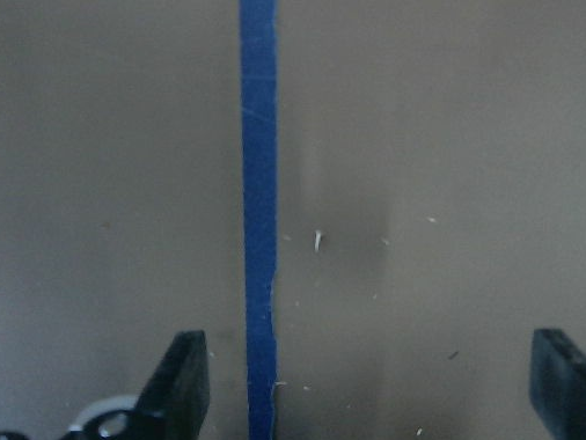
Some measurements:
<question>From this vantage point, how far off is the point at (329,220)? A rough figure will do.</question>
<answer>Depth: 16 cm.</answer>
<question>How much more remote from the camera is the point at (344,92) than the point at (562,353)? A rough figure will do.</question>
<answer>Around 3 cm deeper.</answer>
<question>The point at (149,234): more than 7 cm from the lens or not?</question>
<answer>Yes.</answer>
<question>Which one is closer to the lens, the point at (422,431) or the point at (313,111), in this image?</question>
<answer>That's the point at (313,111).</answer>
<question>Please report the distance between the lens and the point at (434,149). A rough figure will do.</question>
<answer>Close to 16 cm.</answer>
